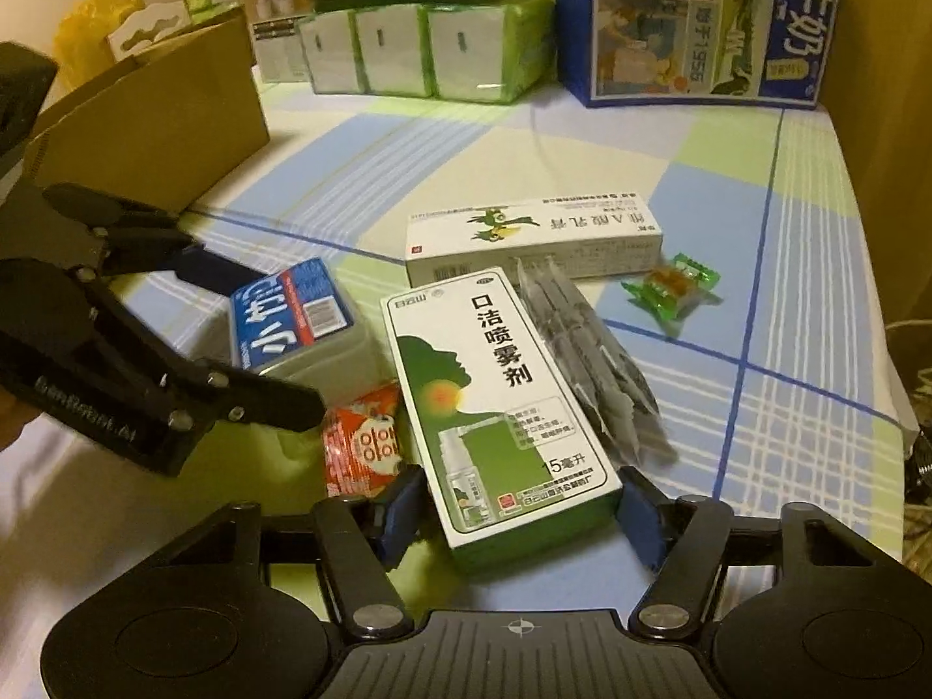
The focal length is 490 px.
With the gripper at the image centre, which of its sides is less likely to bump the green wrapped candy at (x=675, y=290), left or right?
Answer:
left
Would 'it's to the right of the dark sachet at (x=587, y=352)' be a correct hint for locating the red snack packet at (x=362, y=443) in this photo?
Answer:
no
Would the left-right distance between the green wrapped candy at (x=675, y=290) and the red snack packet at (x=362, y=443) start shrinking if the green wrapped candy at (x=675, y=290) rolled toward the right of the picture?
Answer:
no
